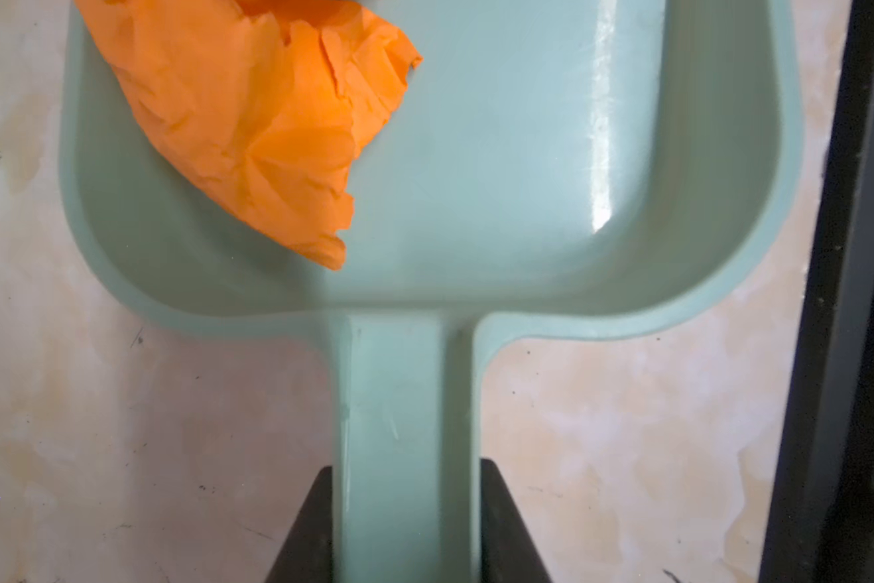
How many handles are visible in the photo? One handle.
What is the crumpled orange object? It appears to be a crumpled piece of thin, paper-like material.
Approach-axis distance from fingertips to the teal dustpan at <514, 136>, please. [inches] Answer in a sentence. For the fingertips to be even with the teal dustpan at <514, 136>, the arm must advance 1.9 in.
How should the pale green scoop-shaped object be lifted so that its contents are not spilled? It should be grasped firmly by its handle and kept level while it is lifted.
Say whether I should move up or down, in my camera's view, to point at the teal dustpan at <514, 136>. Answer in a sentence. To line up on the teal dustpan at <514, 136>, the camera view shows the gripper should go up.
